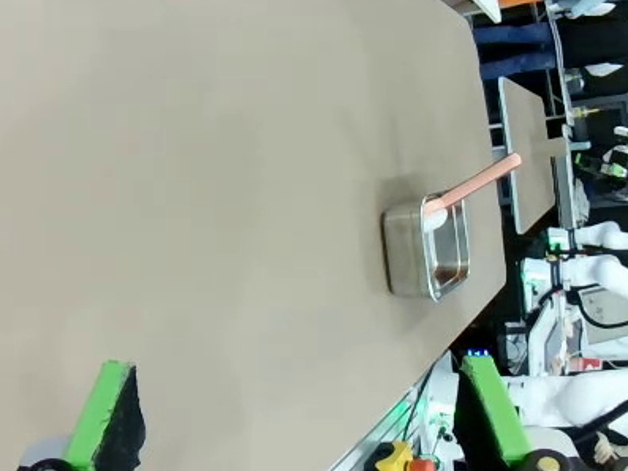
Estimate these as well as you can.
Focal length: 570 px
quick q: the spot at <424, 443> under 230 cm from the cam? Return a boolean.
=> True
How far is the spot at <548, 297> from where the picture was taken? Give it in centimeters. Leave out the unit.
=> 222
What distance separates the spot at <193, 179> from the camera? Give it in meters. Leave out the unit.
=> 0.40
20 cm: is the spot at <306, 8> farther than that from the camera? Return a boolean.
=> True
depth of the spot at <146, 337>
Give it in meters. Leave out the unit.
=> 0.35
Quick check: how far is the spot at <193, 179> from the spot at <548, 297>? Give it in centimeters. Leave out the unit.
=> 211
